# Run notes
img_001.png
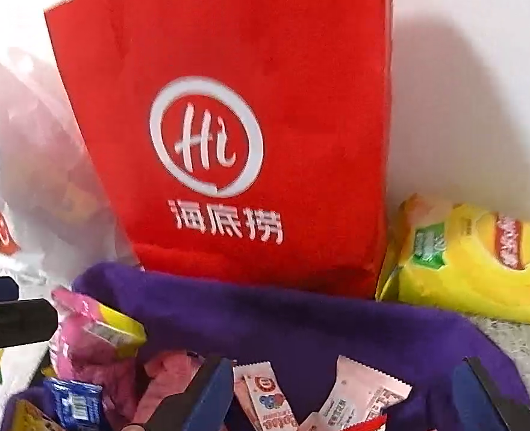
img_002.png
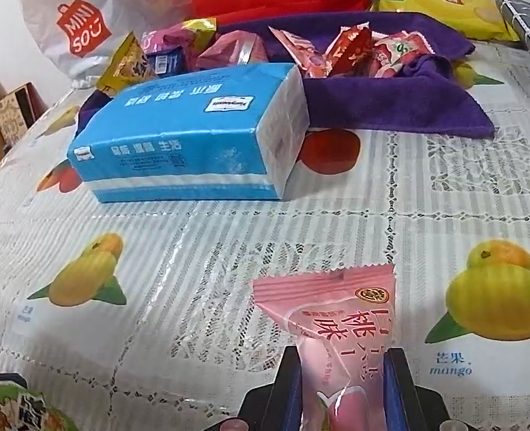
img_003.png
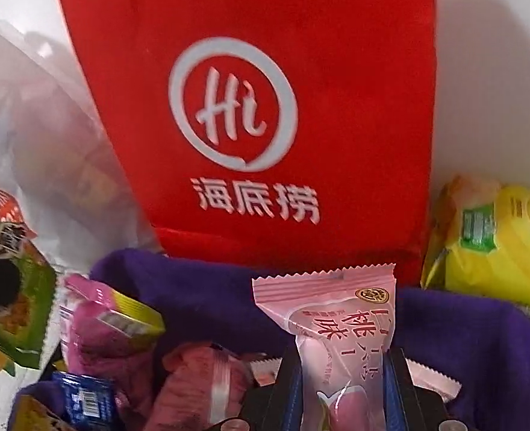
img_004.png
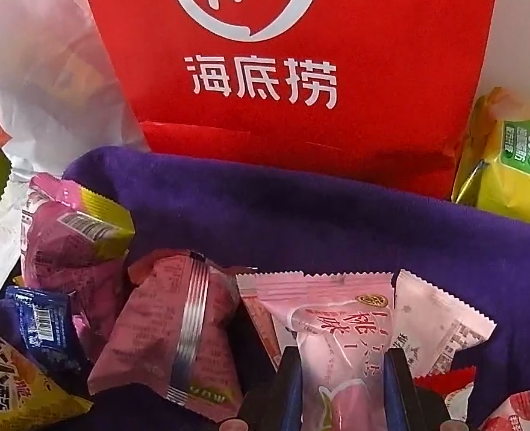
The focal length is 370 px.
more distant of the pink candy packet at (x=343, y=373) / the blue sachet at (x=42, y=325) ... The blue sachet.
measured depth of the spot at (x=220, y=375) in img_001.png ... 10.1 cm.
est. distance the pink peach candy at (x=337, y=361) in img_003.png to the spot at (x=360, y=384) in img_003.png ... 0.9 cm.
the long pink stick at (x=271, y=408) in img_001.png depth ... 20.9 cm.
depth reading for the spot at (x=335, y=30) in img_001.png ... 15.9 cm.
